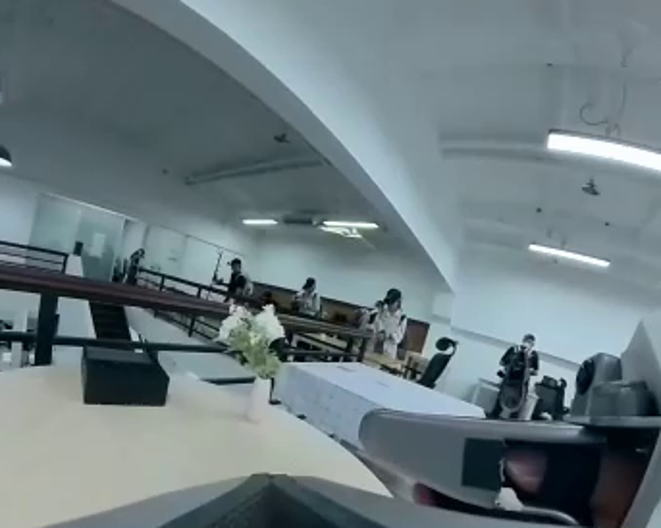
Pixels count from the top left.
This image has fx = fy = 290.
How far from the camera would you say the surface at (149, 187) is? In m, please. Number only.
4.48
How far from the camera would you say the surface at (440, 182) is? In m, please. Number only.
3.43
How far from the camera would you say the surface at (93, 365) is? In m, please. Number only.
0.48
